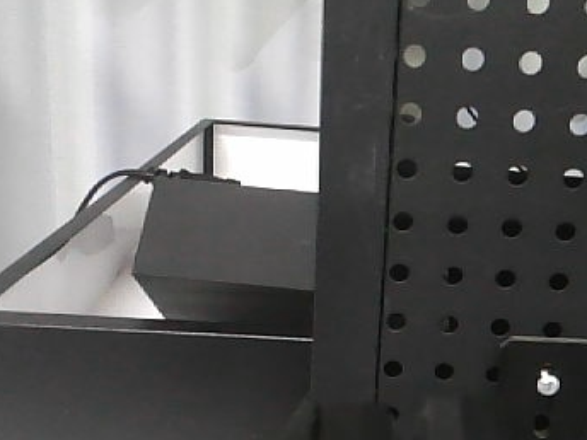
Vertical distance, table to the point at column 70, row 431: 32 mm
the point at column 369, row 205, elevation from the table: 132 mm
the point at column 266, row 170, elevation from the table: 0 mm
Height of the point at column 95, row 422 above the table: 36 mm
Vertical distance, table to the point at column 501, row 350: 89 mm
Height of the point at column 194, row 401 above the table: 46 mm
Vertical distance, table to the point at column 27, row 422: 35 mm
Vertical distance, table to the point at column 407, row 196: 135 mm
